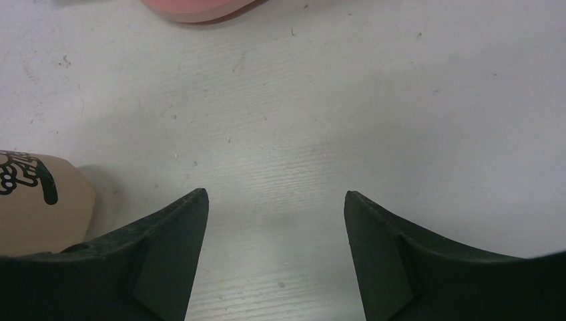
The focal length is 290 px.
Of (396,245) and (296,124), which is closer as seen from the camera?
(396,245)

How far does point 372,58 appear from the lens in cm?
25.2

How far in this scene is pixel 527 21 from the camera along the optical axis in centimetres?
23.3

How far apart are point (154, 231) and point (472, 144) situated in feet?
0.774

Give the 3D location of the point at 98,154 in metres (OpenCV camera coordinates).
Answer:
(-0.184, -0.005, 0.289)

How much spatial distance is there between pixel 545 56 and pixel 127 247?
0.309 metres

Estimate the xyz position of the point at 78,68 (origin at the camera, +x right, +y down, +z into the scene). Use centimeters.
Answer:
(-22.1, -10.0, 31.3)

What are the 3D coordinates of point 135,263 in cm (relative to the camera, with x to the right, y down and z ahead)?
(-3.8, 2.7, 7.5)

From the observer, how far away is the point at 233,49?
0.919ft

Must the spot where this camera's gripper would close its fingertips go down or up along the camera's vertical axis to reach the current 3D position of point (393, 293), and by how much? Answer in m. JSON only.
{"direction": "down", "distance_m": 0.022}

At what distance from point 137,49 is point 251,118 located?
0.152 meters

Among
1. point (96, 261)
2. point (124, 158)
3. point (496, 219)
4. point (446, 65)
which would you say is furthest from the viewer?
point (124, 158)

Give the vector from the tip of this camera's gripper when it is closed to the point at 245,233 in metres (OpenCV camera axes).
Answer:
(-0.027, 0.045, 0.098)

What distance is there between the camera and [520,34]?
9.14 inches

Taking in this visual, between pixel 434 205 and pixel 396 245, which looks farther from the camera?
pixel 434 205

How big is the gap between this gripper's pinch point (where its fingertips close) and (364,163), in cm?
11.6

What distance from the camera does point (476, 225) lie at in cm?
21.5

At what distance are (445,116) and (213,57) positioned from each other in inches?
8.49

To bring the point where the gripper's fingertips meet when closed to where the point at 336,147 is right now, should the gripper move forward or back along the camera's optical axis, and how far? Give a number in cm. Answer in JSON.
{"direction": "forward", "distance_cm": 9.6}

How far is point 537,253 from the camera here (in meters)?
0.205

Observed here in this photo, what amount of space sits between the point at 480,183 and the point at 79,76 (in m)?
0.397

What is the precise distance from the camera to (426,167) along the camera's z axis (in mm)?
229

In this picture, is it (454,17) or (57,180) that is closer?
(57,180)

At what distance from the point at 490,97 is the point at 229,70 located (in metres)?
0.225

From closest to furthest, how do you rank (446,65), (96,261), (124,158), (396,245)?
1. (96,261)
2. (396,245)
3. (446,65)
4. (124,158)

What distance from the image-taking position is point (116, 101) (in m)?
0.296

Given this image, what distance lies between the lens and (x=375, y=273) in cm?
10.2
